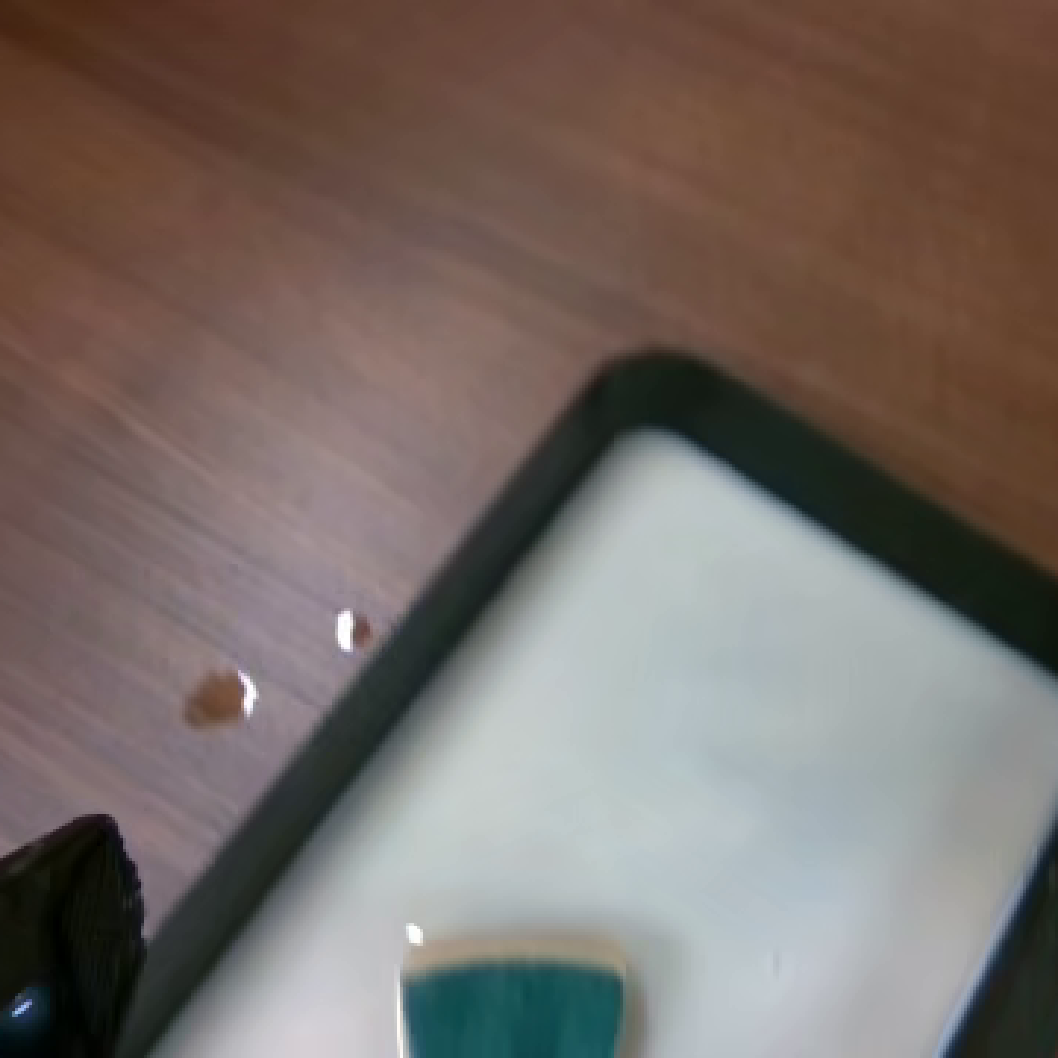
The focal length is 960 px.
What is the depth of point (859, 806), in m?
0.270
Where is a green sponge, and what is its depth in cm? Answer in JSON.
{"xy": [501, 997], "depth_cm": 24.6}
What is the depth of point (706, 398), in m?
0.283
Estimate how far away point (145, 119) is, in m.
0.351
